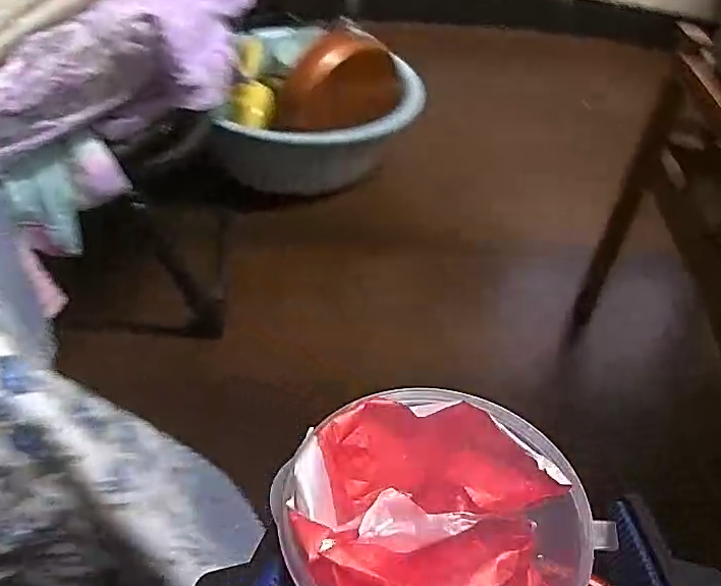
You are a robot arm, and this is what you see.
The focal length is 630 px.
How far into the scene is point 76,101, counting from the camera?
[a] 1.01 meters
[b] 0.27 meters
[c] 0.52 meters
[c] 0.52 meters
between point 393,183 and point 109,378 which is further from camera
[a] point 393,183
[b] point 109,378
[a] point 393,183
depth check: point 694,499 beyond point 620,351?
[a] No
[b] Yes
[a] No
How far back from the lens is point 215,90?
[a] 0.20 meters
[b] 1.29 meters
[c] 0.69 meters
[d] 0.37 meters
[c] 0.69 meters
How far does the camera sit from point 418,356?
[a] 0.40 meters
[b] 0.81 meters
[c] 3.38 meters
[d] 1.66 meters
[b] 0.81 meters
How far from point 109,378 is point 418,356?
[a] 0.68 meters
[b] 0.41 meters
[b] 0.41 meters
